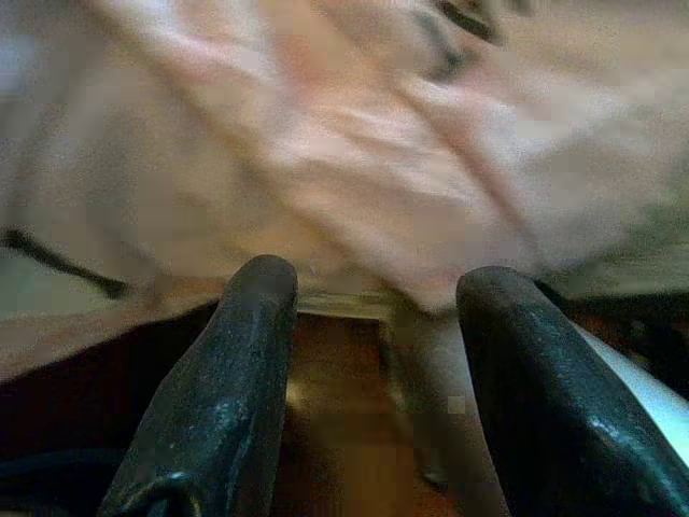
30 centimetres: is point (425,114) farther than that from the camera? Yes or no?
No

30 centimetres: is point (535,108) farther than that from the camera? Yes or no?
No

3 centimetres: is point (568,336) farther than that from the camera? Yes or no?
Yes

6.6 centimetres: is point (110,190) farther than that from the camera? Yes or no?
Yes

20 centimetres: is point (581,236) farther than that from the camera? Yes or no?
No

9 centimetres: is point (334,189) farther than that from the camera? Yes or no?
Yes

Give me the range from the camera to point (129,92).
14.6 centimetres

